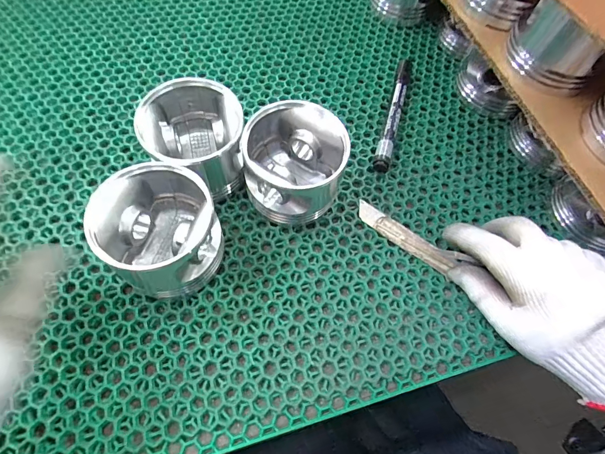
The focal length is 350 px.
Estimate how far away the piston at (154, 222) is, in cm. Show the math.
Opposite edges: (83, 230), (222, 230)
Actual size across the line of sight ≈ 10.3 cm
Apparent size = 222 − 83 = 139 px
Distance = focal length × actual size ÷ apparent size = 350 × 10.3 ÷ 139 = 25.9 cm
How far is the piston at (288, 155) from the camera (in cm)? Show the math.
Opposite edges: (294, 99), (294, 225)
Actual size across the line of sight ≈ 10.3 cm
Apparent size = 225 − 99 = 126 px
Distance = focal length × actual size ÷ apparent size = 350 × 10.3 ÷ 126 = 28.6 cm
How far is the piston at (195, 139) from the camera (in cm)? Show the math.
Opposite edges: (213, 80), (214, 200)
Actual size across the line of sight ≈ 10.0 cm
Apparent size = √((214 − 213)² + (200 − 80)²) = 120 px
Distance = focal length × actual size ÷ apparent size = 350 × 10.0 ÷ 120 = 29.2 cm
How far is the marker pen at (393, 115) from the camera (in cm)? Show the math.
Opposite edges: (407, 59), (379, 172)
Actual size across the line of sight ≈ 11.8 cm
Apparent size = √((407 − 379)² + (172 − 59)²) = 116 px
Distance = focal length × actual size ÷ apparent size = 350 × 11.8 ÷ 116 = 35.6 cm
